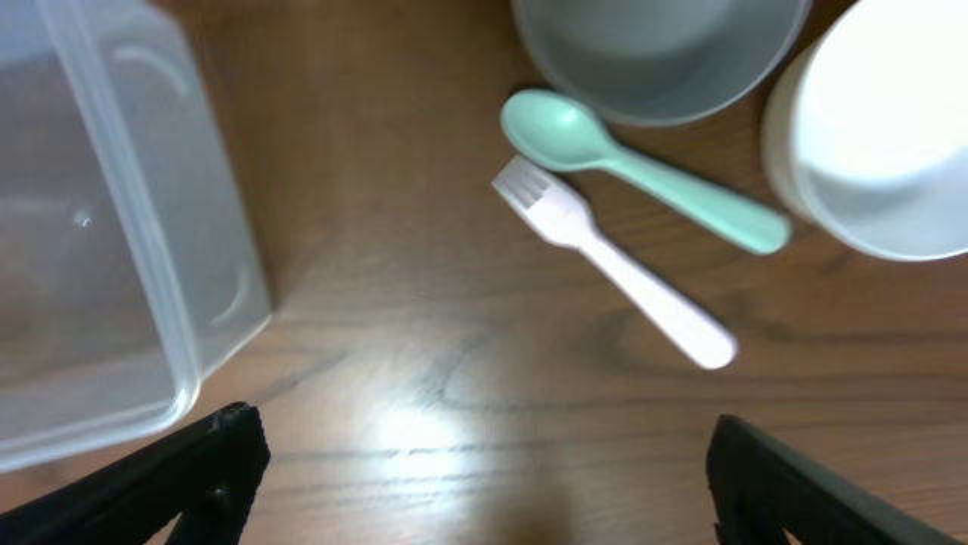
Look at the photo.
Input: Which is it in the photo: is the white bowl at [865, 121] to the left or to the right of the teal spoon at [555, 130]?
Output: right
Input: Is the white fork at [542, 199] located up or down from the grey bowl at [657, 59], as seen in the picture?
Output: down
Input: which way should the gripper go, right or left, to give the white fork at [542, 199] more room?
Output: left
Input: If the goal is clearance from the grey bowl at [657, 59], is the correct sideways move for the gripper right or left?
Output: left
